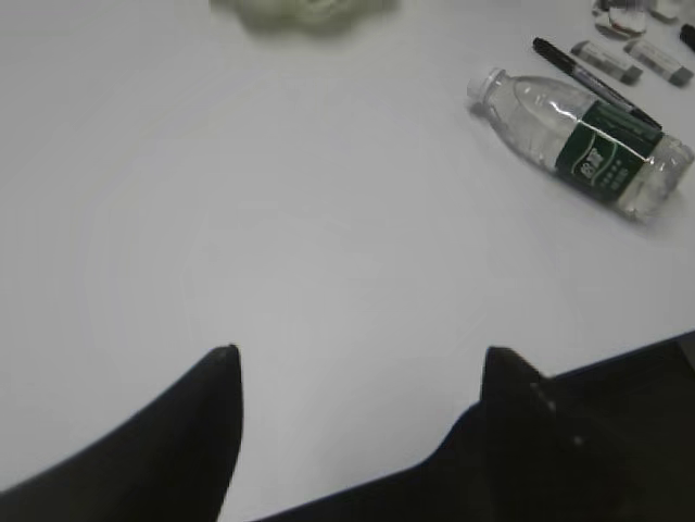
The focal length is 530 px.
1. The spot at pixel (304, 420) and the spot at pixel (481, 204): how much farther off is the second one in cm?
8.0
